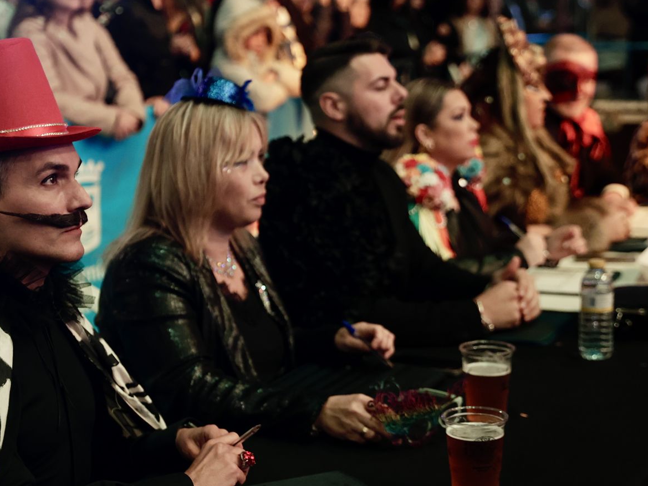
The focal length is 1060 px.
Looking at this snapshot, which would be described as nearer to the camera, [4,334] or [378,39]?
[4,334]

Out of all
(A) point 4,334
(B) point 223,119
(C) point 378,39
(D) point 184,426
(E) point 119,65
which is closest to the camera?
(A) point 4,334

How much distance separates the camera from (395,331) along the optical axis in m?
2.88

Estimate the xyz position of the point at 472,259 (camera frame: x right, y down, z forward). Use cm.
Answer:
(50, 6, 360)

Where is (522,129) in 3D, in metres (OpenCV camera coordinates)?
(0.83, -0.48, 4.53)

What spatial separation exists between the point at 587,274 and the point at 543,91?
2.42 metres

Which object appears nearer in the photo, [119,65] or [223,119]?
[223,119]

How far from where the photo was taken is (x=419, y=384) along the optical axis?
2365mm

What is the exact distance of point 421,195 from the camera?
373cm

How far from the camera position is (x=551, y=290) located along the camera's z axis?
140 inches

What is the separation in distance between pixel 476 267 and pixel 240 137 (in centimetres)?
133

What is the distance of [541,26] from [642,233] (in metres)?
6.08

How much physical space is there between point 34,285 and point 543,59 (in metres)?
3.75

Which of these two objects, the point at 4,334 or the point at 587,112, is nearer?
the point at 4,334

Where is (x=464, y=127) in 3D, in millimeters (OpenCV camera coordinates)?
(510, -421, 3907)

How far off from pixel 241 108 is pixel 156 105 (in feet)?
8.01

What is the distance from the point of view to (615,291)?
303 centimetres

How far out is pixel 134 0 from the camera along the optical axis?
17.1 ft

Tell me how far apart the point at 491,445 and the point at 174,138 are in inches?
43.5

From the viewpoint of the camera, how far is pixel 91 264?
4468 millimetres

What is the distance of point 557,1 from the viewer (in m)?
10.3

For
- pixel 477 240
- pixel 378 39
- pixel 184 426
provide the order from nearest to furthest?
pixel 184 426, pixel 378 39, pixel 477 240

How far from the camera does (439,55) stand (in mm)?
7885
